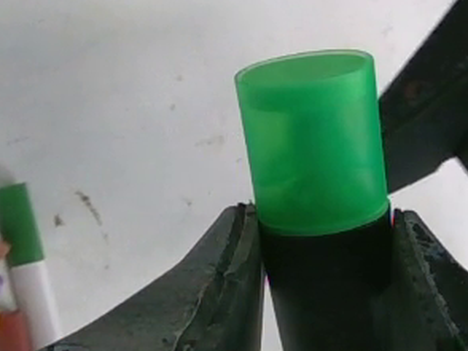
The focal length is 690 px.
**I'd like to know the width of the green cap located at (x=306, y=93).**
2.5 centimetres

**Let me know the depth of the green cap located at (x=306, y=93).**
12.3 centimetres

